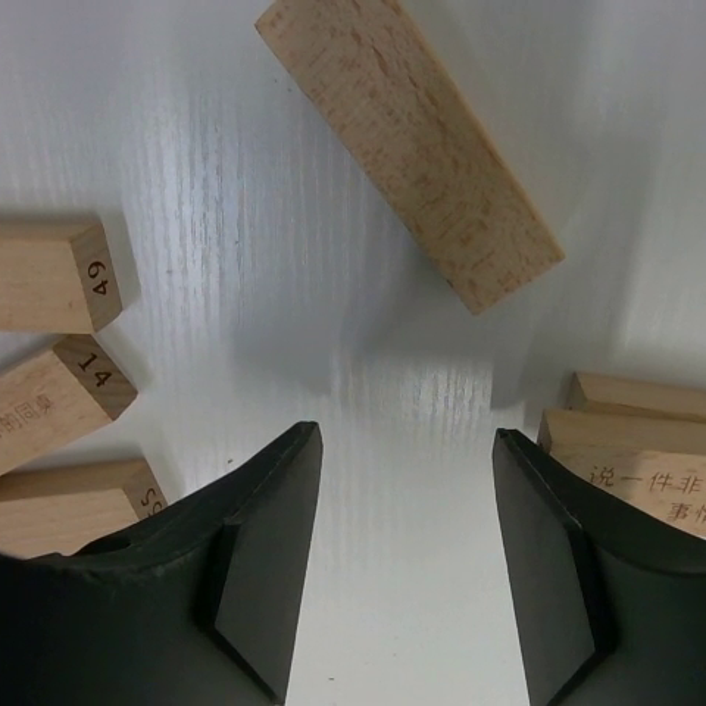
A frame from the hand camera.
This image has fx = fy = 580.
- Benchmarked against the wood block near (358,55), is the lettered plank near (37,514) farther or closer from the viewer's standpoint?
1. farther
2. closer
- 1
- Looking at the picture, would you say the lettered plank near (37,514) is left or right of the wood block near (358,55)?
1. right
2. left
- 2
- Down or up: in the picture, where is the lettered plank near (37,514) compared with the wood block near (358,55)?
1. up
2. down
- 2
